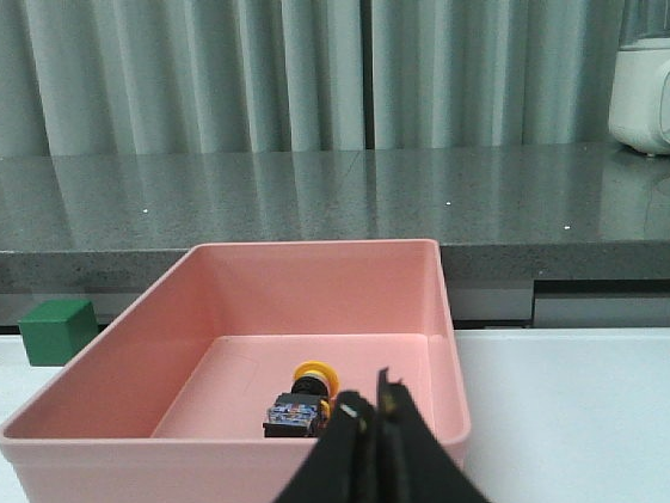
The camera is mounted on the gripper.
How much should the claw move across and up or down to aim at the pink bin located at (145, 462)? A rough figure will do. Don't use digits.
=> left: eleven centimetres; down: twelve centimetres
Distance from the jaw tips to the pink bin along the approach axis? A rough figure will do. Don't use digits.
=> fourteen centimetres
